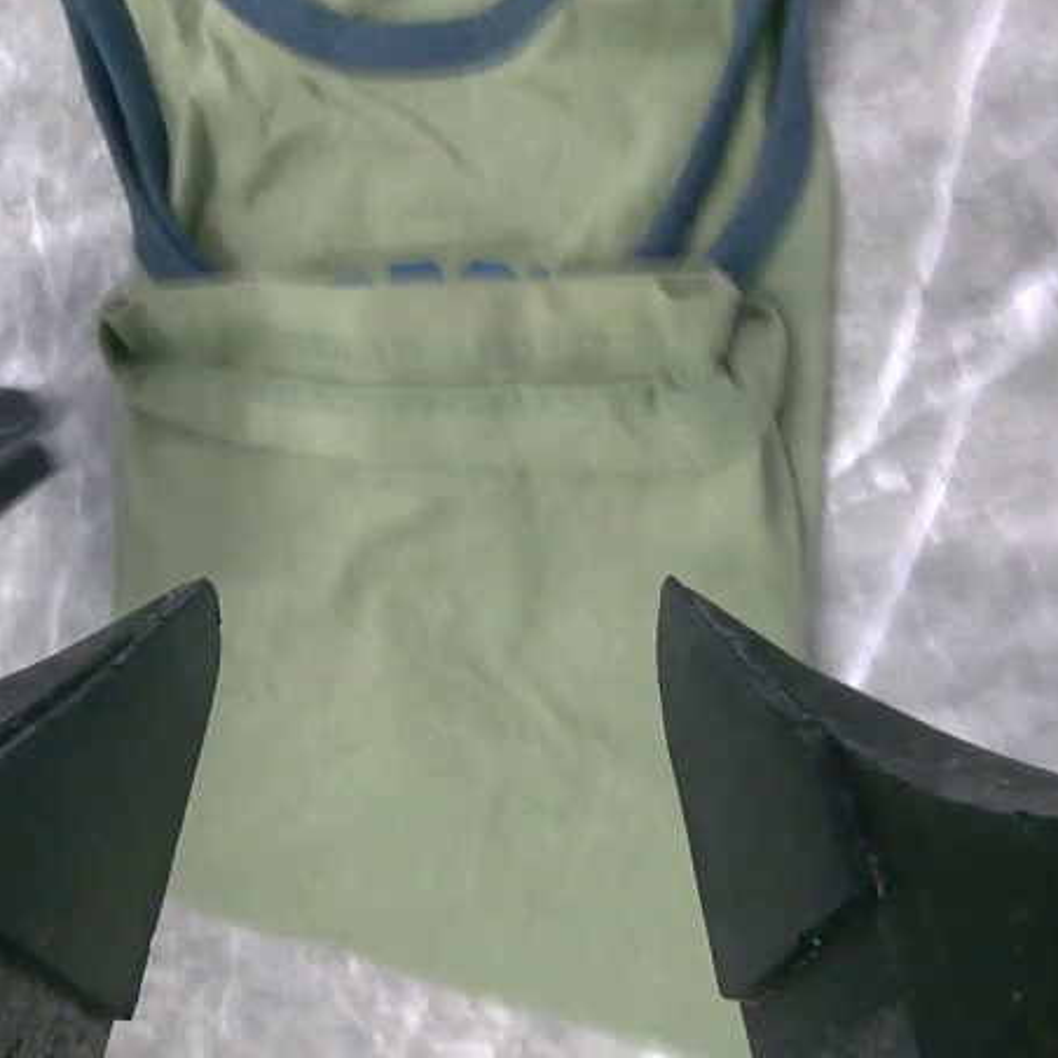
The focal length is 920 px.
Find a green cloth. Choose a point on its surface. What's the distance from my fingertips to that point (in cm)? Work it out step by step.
Where the fingertips would meet: pixel (433, 606), depth ≈ 14.9 cm
Green cloth: pixel (438, 485), depth ≈ 30.9 cm
Ahead = object depth - fingertip depth = 30.9 - 14.9 = 16.0 cm
Right of the fingertips ≈ -0.4 cm
Down from the fingertips ≈ -2.0 cm
Distance = sqrt(ahead^2 + right^2 + down^2) = sqrt(16.0^2 + (-0.4)^2 + (-2.0)^2) = 16.1 cm
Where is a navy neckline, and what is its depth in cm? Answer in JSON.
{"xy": [335, 38], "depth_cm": 30.7}
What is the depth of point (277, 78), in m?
0.324
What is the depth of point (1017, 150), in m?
0.231
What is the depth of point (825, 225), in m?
0.251
